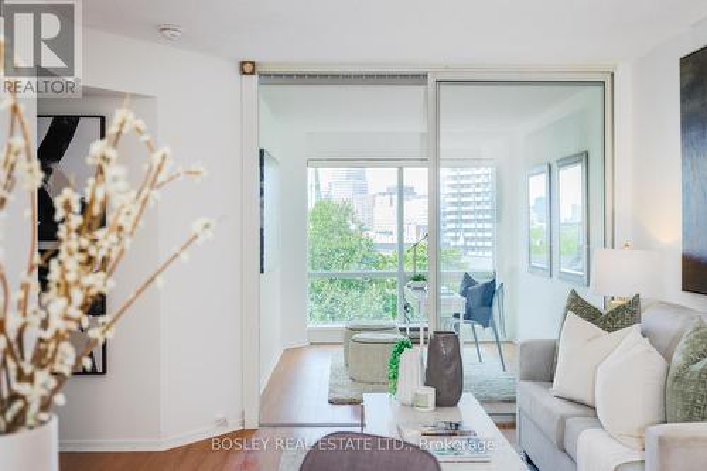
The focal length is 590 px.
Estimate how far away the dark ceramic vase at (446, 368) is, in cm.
277.7
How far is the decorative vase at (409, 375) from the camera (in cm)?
279.3
